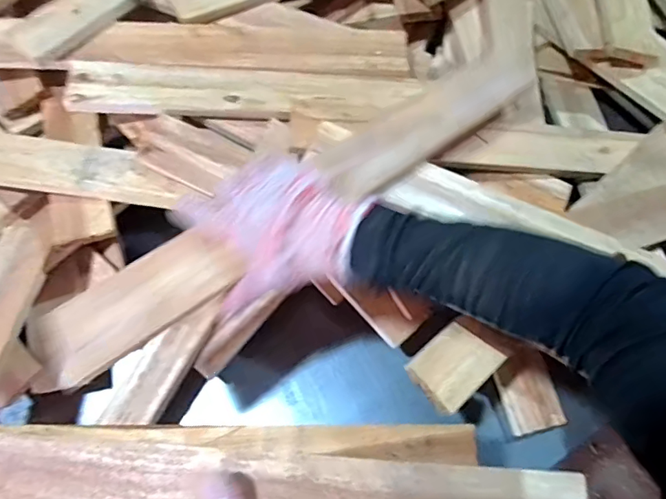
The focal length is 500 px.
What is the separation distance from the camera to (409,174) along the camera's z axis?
503mm

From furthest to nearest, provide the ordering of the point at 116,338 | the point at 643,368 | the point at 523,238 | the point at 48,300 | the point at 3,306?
1. the point at 48,300
2. the point at 3,306
3. the point at 116,338
4. the point at 523,238
5. the point at 643,368

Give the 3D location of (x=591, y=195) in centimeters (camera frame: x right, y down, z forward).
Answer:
(29.4, -6.1, 56.9)

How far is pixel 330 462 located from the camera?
410 millimetres

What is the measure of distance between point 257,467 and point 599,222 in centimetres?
44.1

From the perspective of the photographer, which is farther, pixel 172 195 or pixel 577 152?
pixel 577 152

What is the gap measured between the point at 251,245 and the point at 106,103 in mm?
282

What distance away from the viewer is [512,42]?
673mm

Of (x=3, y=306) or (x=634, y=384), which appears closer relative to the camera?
(x=634, y=384)

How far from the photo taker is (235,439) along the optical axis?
0.43m

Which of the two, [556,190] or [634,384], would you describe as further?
[556,190]

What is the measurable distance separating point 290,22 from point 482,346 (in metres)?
0.44

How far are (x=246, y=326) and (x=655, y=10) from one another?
0.75 meters

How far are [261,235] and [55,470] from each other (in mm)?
259

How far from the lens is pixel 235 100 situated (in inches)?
22.19

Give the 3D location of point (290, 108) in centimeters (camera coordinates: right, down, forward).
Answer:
(-4.7, -15.3, 54.6)

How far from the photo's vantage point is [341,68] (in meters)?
0.59

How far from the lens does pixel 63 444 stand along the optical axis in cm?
42.1

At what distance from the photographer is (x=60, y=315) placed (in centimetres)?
38.3

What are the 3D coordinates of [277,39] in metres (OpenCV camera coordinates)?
(-0.066, -0.251, 0.598)

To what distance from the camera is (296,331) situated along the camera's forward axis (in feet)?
2.05

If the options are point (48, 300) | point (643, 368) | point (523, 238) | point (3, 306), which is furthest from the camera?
point (48, 300)

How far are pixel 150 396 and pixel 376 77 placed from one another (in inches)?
17.56
